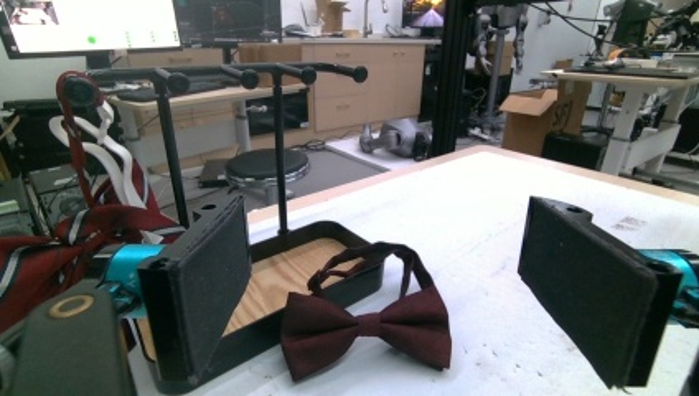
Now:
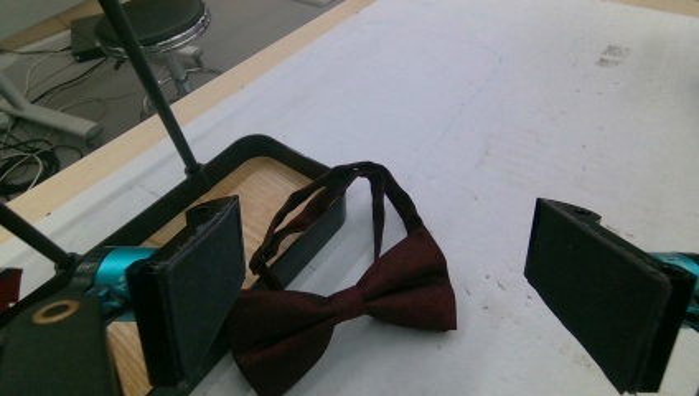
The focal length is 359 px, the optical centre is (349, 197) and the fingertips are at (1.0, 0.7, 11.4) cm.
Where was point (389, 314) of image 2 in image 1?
[397, 338]
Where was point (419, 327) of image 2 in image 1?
[419, 359]
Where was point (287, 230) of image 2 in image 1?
[336, 273]
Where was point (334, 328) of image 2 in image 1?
[354, 340]
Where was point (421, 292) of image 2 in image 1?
[424, 330]
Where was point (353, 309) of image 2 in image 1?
[371, 325]
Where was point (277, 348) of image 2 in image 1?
[311, 341]
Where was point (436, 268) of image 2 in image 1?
[439, 317]
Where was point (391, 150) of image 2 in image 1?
[426, 253]
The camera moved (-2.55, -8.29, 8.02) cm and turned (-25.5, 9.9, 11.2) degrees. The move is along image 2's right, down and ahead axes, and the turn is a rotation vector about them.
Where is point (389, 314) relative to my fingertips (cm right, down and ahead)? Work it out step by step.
Match in image 1: (397, 338)
Lens distortion: small
Without the rotation = (397, 338) rotated by (25.5, -9.9, -11.2) degrees = (342, 166)
Disparity in y = 166 - 314 = -148 px
Pixels from centre = 166 - 197 = -31 px
Depth = (focal length * move down - pixels from centre * move ahead) / disparity = (359 * (-8.29) - (-31) * 8.02) / (-148) = (-2976.11 - (-248.62)) / (-148) = -2727.49 / (-148) = 18.4 cm
Right of the camera = (x - centre x) * depth / focal length = (389 - 349) * 18.4 / 359 = 2.1 cm
Down from the camera = (y - centre y) * depth / focal length = (314 - 197) * 18.4 / 359 = 6.0 cm
From the fingertips = (right, down, depth) - fingertips = (2.1, 6.0, 18.4) - (1.0, 0.7, 11.4) = (1.1, 5.3, 7.0) cm
Between the fingers? no
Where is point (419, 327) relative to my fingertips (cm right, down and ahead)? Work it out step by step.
Match in image 1: (419, 359)
Lens distortion: small
Without the rotation = (419, 359) rotated by (25.5, -9.9, -11.2) degrees = (365, 180)
Disparity in y = 180 - 327 = -147 px
Pixels from centre = 180 - 197 = -17 px
Depth = (focal length * move down - pixels from centre * move ahead) / disparity = (359 * (-8.29) - (-17) * 8.02) / (-147) = (-2976.11 - (-136.34)) / (-147) = -2839.77 / (-147) = 19.3 cm
Right of the camera = (x - centre x) * depth / focal length = (419 - 349) * 19.3 / 359 = 3.8 cm
Down from the camera = (y - centre y) * depth / focal length = (327 - 197) * 19.3 / 359 = 7.0 cm
From the fingertips = (right, down, depth) - fingertips = (3.8, 7.0, 19.3) - (1.0, 0.7, 11.4) = (2.8, 6.3, 7.9) cm
Between the fingers? no
